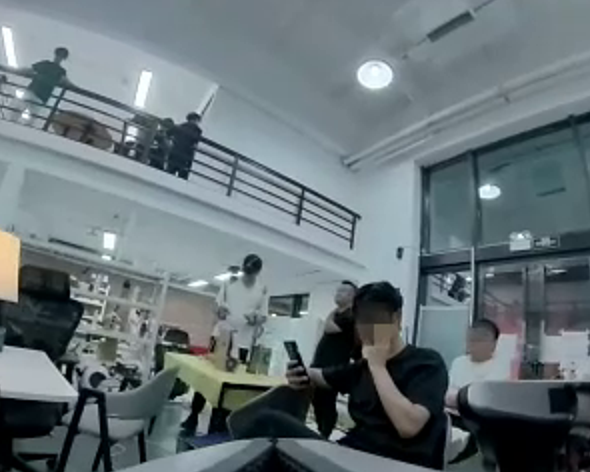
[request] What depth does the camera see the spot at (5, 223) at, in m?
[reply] 2.469 metres
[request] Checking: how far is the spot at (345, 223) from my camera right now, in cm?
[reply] 562.0 centimetres
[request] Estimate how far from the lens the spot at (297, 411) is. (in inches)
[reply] 46.1 inches
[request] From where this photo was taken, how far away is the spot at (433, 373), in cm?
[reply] 95.1 centimetres
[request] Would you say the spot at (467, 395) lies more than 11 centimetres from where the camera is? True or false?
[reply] True
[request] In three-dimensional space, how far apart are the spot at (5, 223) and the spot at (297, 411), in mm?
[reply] 3511 millimetres
